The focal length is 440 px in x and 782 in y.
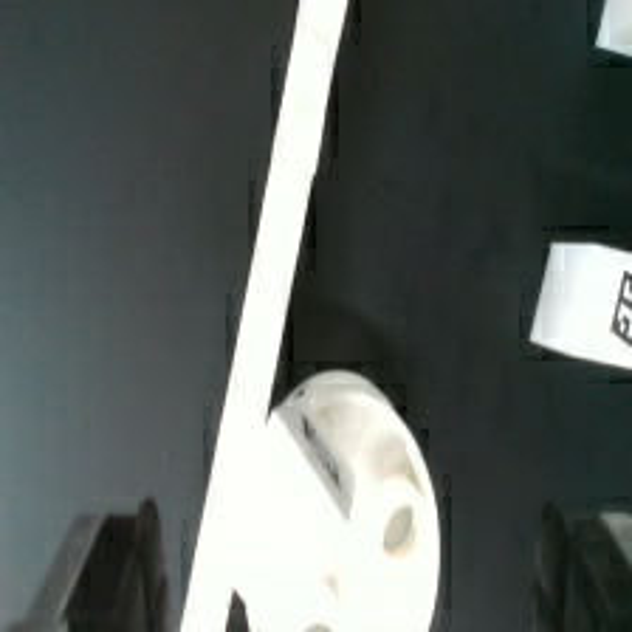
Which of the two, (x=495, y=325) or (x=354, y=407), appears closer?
(x=354, y=407)

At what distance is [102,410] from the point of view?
239mm

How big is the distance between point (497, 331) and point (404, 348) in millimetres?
58

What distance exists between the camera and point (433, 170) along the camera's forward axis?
0.257 meters

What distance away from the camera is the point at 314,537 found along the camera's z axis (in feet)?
0.508

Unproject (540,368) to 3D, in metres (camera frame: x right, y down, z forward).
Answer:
(0.134, 0.020, 0.273)

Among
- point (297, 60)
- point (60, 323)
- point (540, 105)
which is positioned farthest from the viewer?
point (540, 105)

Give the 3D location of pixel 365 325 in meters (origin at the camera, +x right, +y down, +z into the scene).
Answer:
(0.026, 0.005, 0.256)

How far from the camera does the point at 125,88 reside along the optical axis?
232 millimetres

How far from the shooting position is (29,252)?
230 millimetres

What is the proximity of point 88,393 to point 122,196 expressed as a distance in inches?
2.43

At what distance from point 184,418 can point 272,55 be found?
12.2 centimetres

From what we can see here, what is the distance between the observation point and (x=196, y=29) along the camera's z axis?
235 mm

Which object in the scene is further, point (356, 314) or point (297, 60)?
point (356, 314)

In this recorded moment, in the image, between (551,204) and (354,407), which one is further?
(551,204)

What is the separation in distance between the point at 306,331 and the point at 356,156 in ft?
0.205

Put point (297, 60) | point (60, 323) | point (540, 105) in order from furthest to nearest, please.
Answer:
1. point (540, 105)
2. point (60, 323)
3. point (297, 60)

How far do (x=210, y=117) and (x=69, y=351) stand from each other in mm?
102

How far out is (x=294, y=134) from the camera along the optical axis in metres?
0.215

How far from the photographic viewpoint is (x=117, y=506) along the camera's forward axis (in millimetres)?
243

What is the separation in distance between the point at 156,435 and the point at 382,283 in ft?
0.441

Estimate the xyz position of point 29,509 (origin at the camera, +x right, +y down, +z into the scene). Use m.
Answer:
(-0.154, 0.059, 0.237)

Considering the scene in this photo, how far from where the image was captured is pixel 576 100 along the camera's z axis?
0.267 metres
